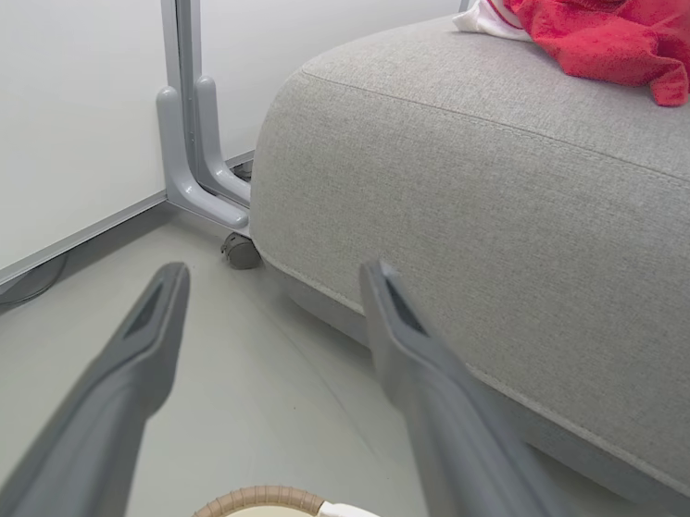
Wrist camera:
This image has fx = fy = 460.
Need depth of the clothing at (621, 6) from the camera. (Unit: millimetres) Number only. 382
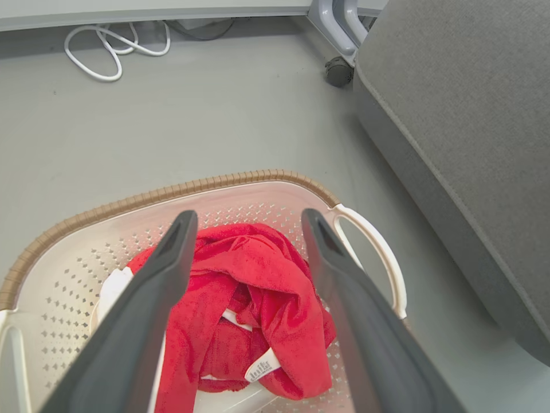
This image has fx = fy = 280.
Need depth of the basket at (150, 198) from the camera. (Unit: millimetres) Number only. 235
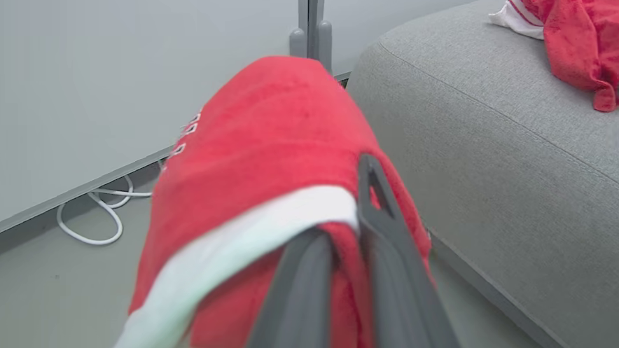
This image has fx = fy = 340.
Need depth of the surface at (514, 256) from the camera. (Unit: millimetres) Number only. 394
